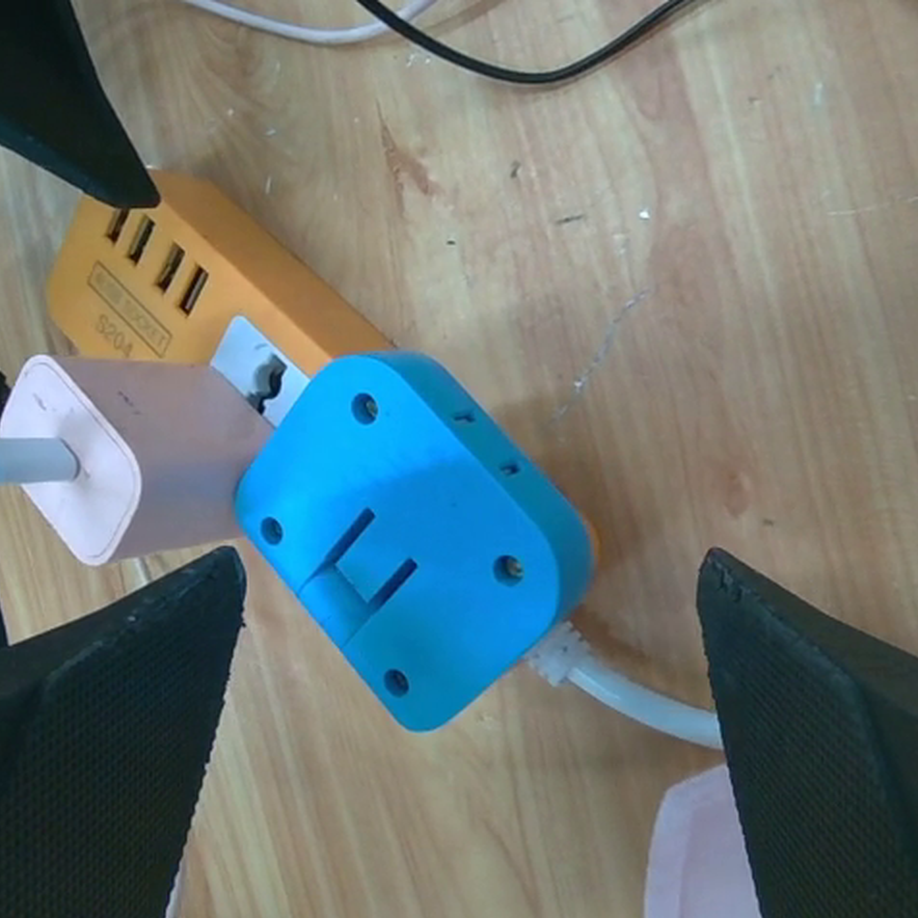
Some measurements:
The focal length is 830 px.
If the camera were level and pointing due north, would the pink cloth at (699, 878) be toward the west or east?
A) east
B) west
A)
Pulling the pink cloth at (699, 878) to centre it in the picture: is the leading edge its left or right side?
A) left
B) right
A)
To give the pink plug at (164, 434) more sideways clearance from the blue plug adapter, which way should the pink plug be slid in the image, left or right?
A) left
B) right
A)
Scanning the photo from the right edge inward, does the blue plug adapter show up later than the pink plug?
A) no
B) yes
A)
